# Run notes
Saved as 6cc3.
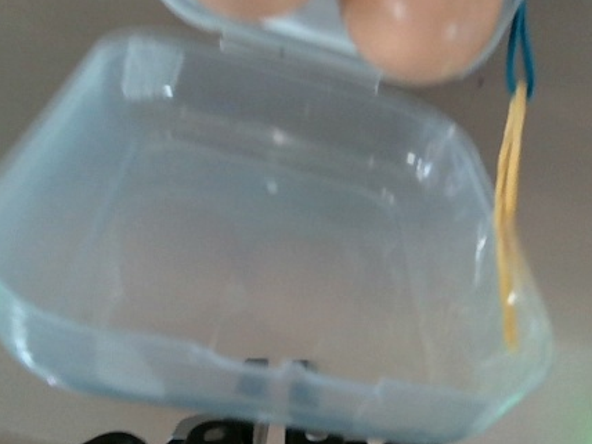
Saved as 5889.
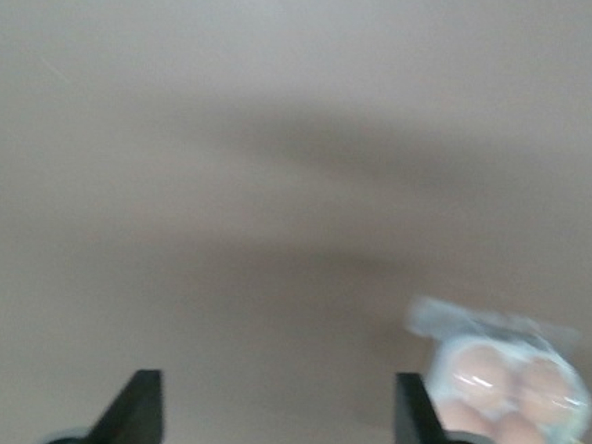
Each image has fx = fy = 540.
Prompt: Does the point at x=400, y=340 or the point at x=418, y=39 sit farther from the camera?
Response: point at x=400, y=340

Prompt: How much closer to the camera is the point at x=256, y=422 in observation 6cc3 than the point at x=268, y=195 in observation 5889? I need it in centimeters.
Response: 25.4

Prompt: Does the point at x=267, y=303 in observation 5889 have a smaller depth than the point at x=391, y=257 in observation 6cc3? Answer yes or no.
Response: no

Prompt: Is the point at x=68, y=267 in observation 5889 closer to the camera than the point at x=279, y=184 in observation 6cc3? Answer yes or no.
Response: no

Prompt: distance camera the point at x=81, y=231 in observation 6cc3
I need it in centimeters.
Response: 24.4

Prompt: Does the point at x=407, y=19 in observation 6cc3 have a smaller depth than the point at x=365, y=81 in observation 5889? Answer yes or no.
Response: yes

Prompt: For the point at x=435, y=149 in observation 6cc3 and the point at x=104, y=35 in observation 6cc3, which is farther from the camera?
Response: point at x=435, y=149 in observation 6cc3

